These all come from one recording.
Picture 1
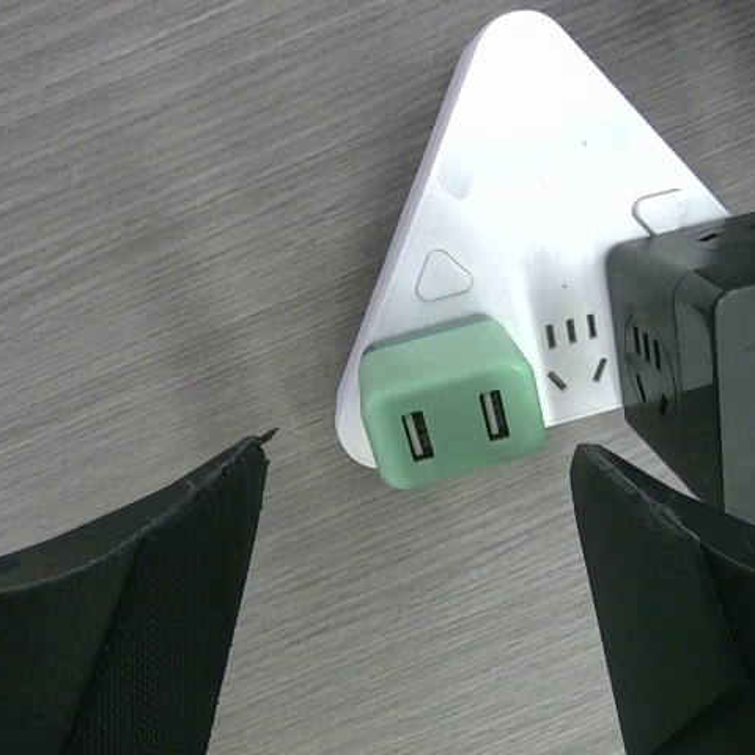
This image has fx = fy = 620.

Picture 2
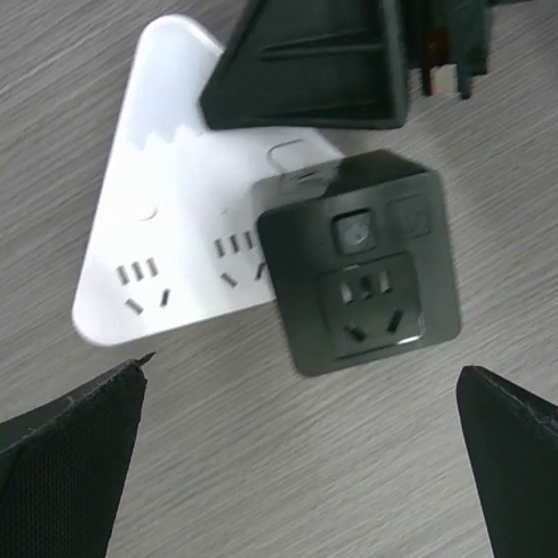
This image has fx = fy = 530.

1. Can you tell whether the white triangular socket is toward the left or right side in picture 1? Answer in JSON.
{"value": "right"}
